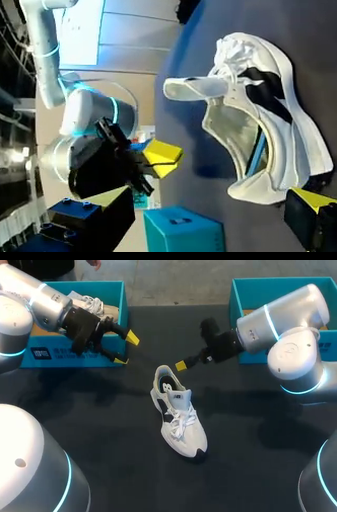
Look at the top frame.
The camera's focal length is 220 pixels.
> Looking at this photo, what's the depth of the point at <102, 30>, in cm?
Approximately 229.5 centimeters.
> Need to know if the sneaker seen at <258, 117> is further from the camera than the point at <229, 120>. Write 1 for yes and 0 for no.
0
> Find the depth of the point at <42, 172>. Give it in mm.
About 2121 millimeters.
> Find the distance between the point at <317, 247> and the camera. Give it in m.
That's 0.060 meters.
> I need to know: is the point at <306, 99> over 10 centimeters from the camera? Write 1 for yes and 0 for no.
1
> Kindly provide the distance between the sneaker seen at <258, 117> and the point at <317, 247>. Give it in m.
Roughly 0.169 meters in a straight line.
